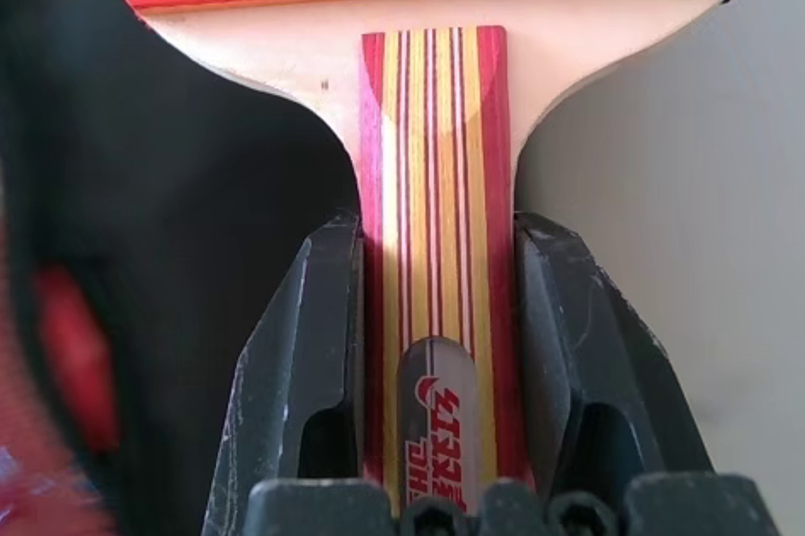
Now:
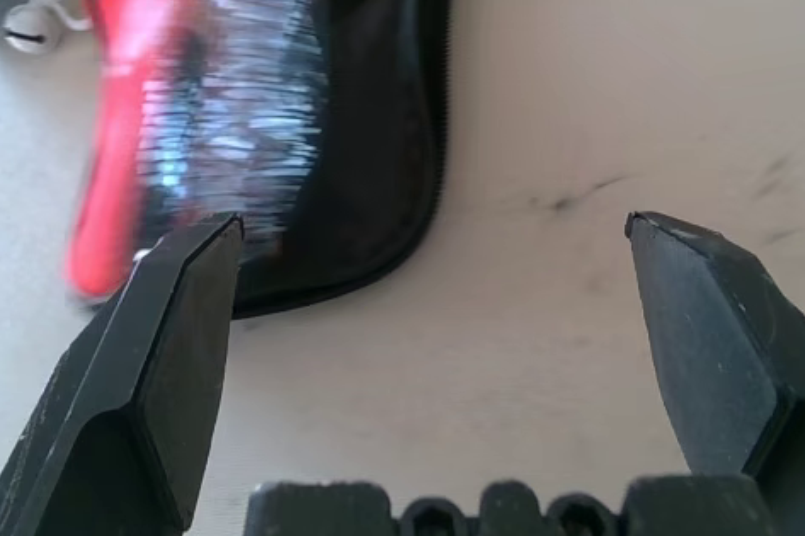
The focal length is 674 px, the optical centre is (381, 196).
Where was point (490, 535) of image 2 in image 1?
on the gripper
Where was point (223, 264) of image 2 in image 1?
on the gripper
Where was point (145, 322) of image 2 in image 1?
on the gripper
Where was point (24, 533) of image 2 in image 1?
on the gripper
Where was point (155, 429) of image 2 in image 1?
on the gripper
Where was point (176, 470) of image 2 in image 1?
on the gripper
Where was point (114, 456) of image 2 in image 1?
on the gripper
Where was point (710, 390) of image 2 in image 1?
on the gripper
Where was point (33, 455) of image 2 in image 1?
on the gripper
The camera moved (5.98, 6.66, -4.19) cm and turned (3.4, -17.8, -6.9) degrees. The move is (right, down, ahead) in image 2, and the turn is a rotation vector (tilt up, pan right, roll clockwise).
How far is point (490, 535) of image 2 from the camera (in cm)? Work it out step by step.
Match in image 1: it moves with the camera, so can't triangulate
Depth ≈ 5.7 cm
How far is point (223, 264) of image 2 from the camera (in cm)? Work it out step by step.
Match in image 1: it moves with the camera, so can't triangulate
Depth ≈ 11.6 cm
